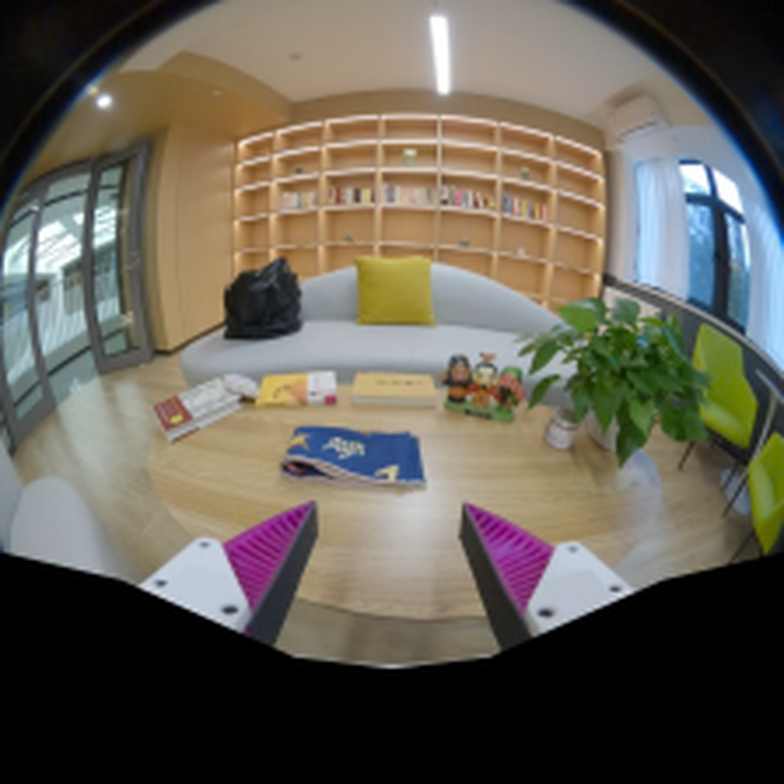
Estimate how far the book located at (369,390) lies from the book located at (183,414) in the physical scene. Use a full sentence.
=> The distance of the book located at (183,414) from the book located at (369,390) is about 17.9in.
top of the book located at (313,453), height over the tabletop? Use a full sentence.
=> Measured up from the tabletop, the highest point of the book located at (313,453) is at 1.5in.
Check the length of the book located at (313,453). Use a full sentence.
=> The longest visible dimension of the book located at (313,453) is 9.1in.
